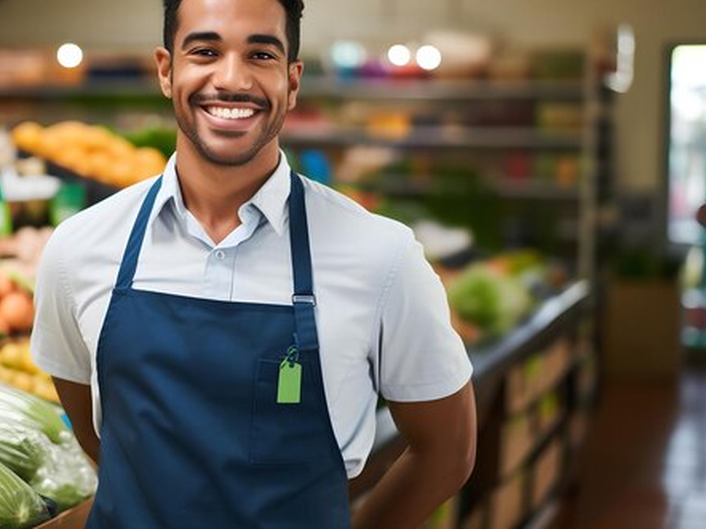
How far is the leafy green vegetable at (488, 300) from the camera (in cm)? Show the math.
Opposite edges: (448, 299), (530, 299)
True size ~ 32.6 cm
Size in the image = 530 - 448 = 82 px
Focal length ~ 1150 px
Distance from the camera = focal length * true size / size in the image = 1150 * 32.6 / 82 = 457.2 cm
